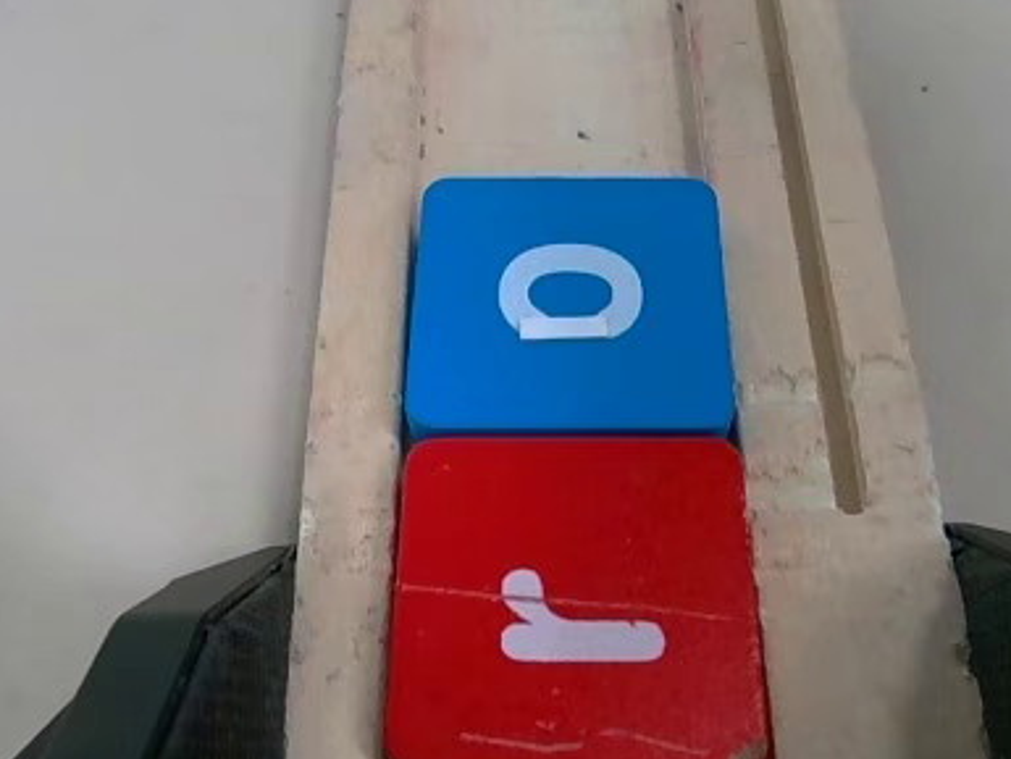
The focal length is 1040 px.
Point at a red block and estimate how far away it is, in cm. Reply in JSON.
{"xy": [573, 634], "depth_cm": 9.0}
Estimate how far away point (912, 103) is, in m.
0.141
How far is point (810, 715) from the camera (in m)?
0.092
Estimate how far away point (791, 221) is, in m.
0.117
